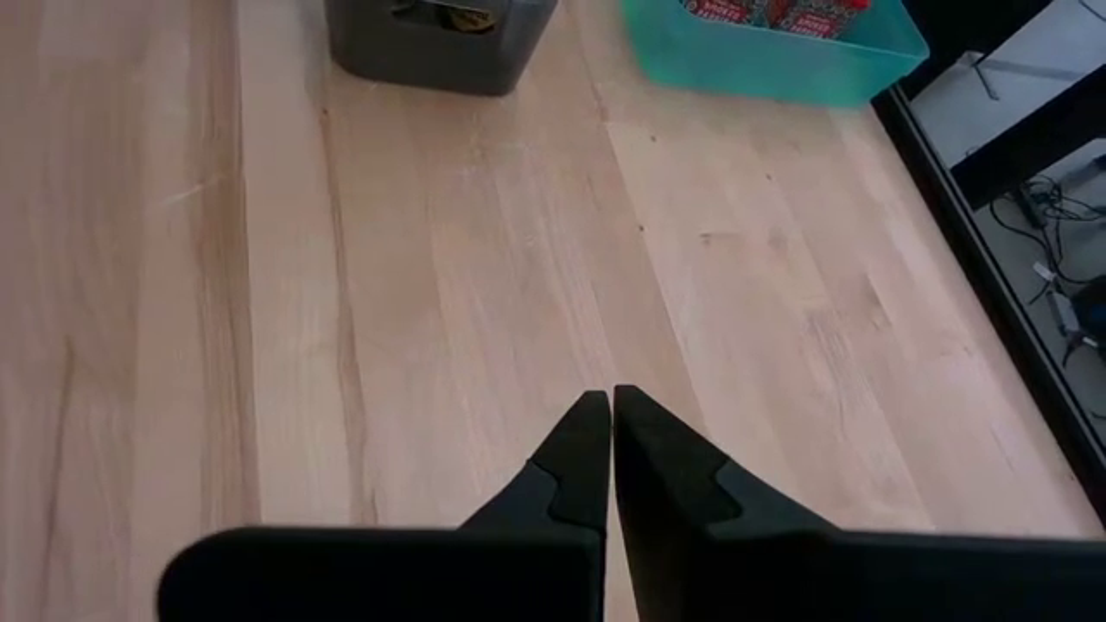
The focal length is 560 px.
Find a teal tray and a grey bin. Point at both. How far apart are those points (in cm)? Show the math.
Teal tray: pixel (700, 54), depth ≈ 42.5 cm
Grey bin: pixel (393, 45), depth ≈ 33.5 cm
Difference in the image plane ≈ 21.1 cm
Depth difference = 42.5 − 33.5 = 9.0 cm
Total distance = √(difference in the image plane² + depth difference²) = √(21.1² + 9.0²) = 22.9 cm
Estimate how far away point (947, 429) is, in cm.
39.4
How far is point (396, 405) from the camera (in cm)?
28.0
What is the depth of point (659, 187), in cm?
40.0
